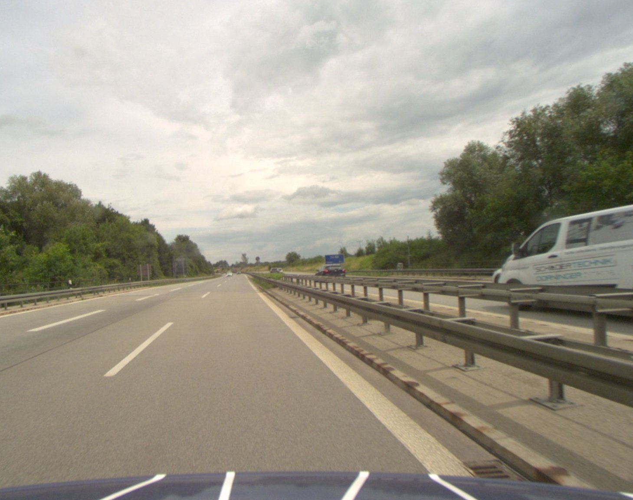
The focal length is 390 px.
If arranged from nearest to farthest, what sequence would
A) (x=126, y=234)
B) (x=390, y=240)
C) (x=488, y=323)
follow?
(x=488, y=323)
(x=126, y=234)
(x=390, y=240)

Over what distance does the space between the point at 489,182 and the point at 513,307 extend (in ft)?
140

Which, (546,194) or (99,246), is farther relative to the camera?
(99,246)

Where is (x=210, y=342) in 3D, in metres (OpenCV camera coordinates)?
(-2.49, 2.14, 8.67)

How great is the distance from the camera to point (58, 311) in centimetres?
1561

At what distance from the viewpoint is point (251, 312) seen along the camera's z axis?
14.7 metres

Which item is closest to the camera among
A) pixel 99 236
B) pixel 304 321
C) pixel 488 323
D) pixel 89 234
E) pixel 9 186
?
pixel 488 323

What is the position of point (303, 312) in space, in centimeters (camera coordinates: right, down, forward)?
(-60, 220, 1396)

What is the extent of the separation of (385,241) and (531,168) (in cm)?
4256

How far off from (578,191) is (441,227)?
1828 cm

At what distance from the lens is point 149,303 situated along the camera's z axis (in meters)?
19.4

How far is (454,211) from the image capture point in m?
47.5

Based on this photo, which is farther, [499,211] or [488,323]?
[499,211]

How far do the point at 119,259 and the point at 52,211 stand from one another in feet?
60.6

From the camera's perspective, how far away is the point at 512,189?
114ft

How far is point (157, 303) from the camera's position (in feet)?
64.6

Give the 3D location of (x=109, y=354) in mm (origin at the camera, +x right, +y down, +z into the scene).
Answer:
(-4223, 2127, 7175)

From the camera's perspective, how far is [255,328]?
1096 centimetres

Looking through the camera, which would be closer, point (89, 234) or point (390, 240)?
point (89, 234)

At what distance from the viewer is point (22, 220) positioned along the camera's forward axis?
50091 mm

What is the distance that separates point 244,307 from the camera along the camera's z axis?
17.0 m

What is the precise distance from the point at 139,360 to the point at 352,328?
506 cm

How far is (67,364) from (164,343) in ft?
7.61
